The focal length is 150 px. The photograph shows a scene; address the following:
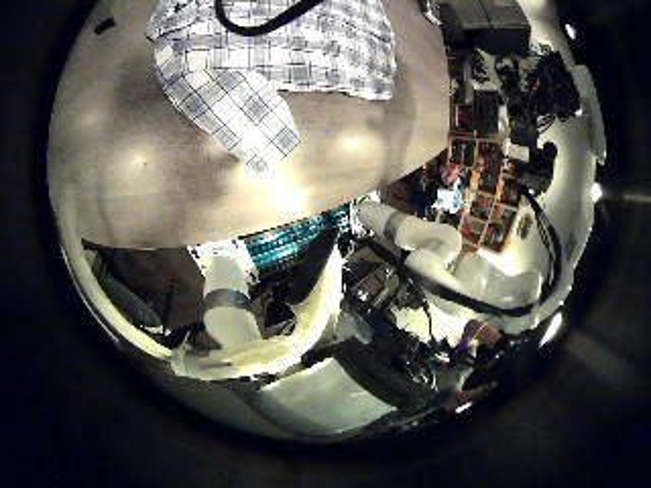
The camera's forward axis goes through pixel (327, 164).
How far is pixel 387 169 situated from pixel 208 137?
0.417m

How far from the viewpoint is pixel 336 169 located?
323 mm

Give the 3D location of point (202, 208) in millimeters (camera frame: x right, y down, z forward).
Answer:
(-199, 70, 195)

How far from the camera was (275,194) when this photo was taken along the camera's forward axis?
0.261m

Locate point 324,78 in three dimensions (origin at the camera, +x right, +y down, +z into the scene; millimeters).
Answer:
(-6, -149, 244)

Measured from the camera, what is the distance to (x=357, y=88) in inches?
11.21

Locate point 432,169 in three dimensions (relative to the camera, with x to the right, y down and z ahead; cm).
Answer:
(156.8, 7.8, 204.0)

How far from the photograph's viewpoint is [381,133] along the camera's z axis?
14.86 inches

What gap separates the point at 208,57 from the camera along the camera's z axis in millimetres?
145

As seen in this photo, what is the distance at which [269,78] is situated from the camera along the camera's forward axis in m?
0.203

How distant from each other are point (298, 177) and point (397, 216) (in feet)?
0.975

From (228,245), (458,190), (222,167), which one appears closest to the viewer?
(222,167)

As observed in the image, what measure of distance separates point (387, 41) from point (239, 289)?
2.232 feet

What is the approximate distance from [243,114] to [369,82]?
0.839ft

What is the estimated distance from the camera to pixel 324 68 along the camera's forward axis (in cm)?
23.6

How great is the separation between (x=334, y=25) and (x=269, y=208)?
1.223 feet

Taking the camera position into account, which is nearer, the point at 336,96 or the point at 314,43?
the point at 314,43

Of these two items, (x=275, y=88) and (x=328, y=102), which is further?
(x=328, y=102)

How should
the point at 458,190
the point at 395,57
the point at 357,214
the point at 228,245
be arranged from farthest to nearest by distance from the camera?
the point at 458,190, the point at 357,214, the point at 395,57, the point at 228,245

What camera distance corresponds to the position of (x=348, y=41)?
256 millimetres

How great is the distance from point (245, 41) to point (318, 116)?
0.176 metres

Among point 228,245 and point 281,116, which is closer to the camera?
point 281,116

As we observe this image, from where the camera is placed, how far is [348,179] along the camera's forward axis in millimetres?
347
